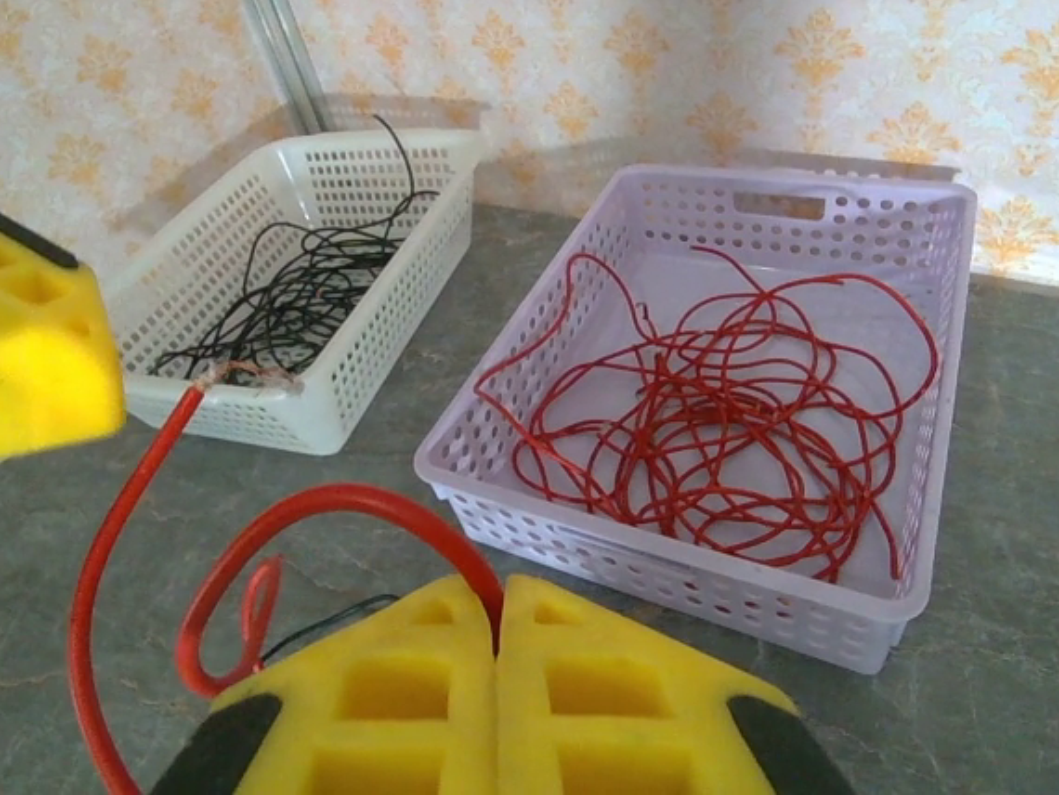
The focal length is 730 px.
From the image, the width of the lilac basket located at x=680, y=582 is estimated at 0.258 m.
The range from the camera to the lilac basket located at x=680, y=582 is 0.360 m.
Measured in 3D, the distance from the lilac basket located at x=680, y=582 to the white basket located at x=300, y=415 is 0.260 m.
